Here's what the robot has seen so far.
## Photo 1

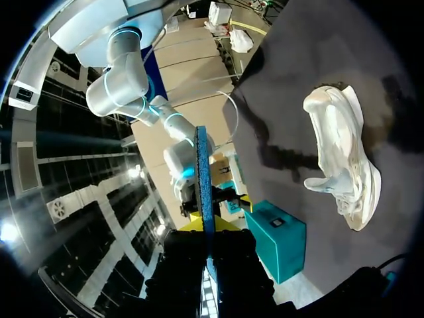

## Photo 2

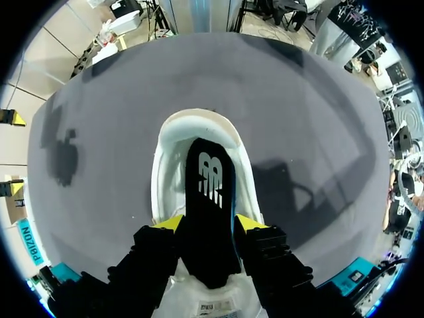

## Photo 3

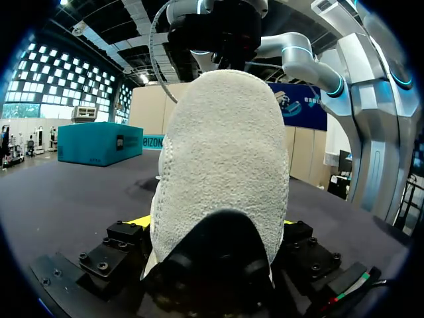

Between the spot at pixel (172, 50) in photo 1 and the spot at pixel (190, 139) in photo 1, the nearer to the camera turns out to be the spot at pixel (190, 139) in photo 1.
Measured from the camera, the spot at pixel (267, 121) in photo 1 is forty-nine centimetres away.
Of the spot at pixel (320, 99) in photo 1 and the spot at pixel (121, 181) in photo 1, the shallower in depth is the spot at pixel (320, 99) in photo 1.
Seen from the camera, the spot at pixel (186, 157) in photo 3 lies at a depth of six centimetres.
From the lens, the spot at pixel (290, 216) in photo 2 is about nineteen centimetres away.
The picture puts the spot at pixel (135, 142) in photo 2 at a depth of nineteen centimetres.
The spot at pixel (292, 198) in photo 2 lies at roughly nineteen centimetres from the camera.
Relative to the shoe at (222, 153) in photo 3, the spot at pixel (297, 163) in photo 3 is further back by two hundred eighteen centimetres.
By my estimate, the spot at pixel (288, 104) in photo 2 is twenty centimetres from the camera.
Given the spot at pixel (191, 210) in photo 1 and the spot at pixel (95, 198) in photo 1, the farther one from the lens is the spot at pixel (95, 198) in photo 1.
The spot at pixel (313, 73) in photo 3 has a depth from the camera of thirty-two centimetres.
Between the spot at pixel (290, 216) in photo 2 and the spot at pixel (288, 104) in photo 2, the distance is nineteen centimetres.
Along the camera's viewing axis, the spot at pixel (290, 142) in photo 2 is twenty centimetres out.
